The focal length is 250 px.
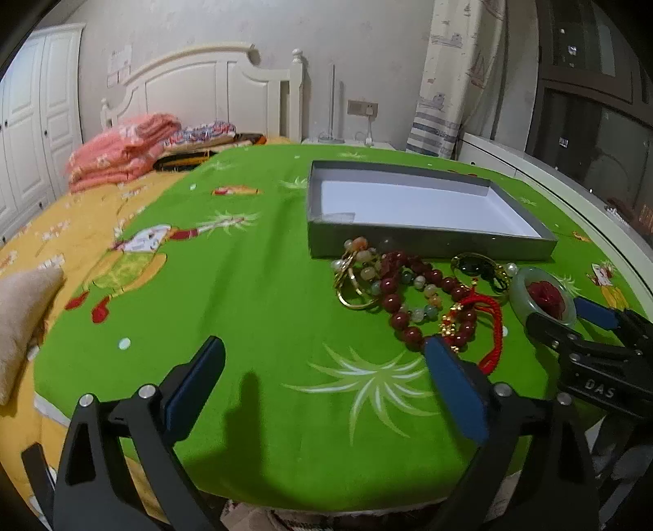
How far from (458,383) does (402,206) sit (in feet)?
0.77

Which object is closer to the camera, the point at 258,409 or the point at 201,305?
the point at 258,409

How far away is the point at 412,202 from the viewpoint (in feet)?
0.95

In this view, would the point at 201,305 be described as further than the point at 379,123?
No

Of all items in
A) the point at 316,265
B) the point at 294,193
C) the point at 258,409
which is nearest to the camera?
the point at 258,409

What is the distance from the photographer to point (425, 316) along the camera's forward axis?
0.16m

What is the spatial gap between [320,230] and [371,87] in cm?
139.6

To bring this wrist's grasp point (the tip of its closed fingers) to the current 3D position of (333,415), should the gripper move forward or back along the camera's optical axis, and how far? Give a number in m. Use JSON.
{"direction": "back", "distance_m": 0.021}

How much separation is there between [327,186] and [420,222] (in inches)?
4.99

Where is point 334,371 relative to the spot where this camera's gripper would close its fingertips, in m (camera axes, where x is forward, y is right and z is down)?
(-0.001, 0.005, 0.021)

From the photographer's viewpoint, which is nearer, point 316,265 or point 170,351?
point 170,351

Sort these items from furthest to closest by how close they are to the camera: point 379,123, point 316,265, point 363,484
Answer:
point 379,123
point 316,265
point 363,484

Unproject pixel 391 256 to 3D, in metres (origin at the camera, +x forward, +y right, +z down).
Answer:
(0.167, 0.044, -0.008)

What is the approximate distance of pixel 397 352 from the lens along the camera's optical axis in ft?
0.45

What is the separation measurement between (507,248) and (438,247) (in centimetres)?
8.4

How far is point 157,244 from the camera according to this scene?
21.2cm

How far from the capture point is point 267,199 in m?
0.28

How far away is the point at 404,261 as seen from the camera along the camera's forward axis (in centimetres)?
17.6

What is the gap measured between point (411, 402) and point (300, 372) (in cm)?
6.2

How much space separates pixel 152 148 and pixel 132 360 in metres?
1.35

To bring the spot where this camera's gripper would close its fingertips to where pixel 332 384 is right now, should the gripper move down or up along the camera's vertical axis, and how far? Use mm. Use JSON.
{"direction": "down", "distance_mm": 26}

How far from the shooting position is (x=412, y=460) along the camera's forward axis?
88 millimetres

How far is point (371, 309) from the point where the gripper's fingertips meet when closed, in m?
0.05

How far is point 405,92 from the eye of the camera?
1.13 m

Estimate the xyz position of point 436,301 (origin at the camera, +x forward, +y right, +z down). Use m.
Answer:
(0.160, 0.076, 0.022)

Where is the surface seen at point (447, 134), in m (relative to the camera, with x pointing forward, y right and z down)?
(0.850, 0.505, -0.556)

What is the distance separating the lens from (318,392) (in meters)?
0.12
